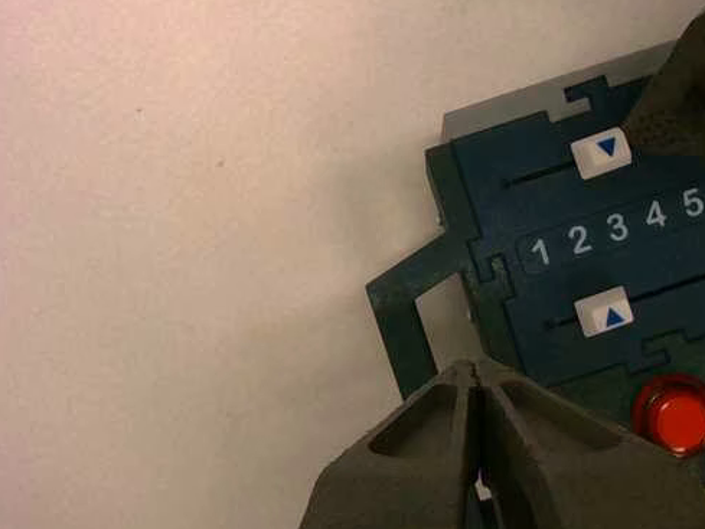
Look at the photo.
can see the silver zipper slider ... N
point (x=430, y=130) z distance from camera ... 31.5 cm
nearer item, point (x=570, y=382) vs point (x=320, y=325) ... point (x=570, y=382)
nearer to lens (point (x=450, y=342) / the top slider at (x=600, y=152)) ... the top slider at (x=600, y=152)
